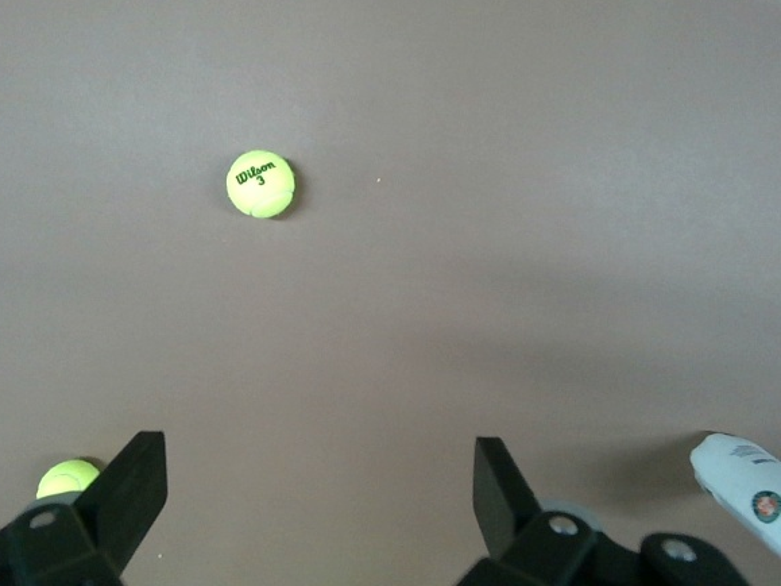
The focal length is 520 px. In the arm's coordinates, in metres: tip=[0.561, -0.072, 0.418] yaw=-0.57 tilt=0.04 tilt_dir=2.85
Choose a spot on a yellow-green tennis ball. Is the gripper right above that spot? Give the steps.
Yellow-green tennis ball: at (261, 180)
Where the gripper would land: (360, 285)
Gap right in the image ≈ -0.094 m
Gap up in the image ≈ 0.113 m
Image right, in the arm's axes = (cos(yaw), sin(yaw)) = (cos(-0.57), sin(-0.57)) = (0.842, -0.540)
Image up, in the arm's axes = (-sin(yaw), cos(yaw)) = (0.540, 0.842)
Move = gap right × image right + gap up × image up = -0.094 × (0.842, -0.540) + 0.113 × (0.540, 0.842) = (-0.018, 0.146) m
Target = tip + move = (0.561, -0.072) + (-0.018, 0.146) = (0.543, 0.074) m
Distance to move = √((-0.018)² + 0.146²) = 0.147 m
Lined up (within 0.02 m)? 0.147 ≥ 0.02, so no
